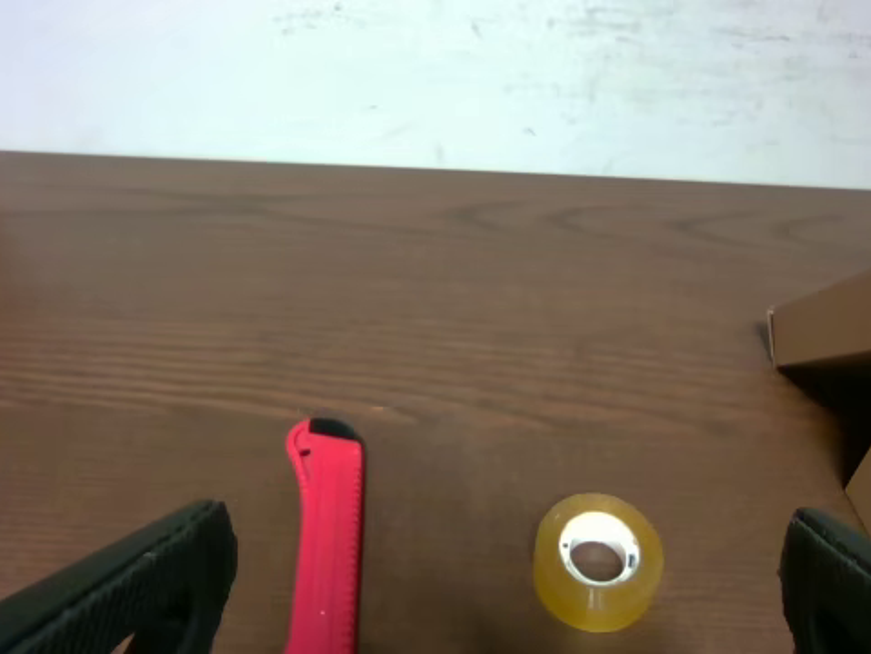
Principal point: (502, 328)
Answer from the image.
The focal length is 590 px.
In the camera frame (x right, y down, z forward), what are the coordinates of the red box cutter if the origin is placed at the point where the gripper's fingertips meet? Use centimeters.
-8.8, 2.3, 19.5
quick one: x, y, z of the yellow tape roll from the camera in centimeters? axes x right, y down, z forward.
3.7, 11.1, 23.4
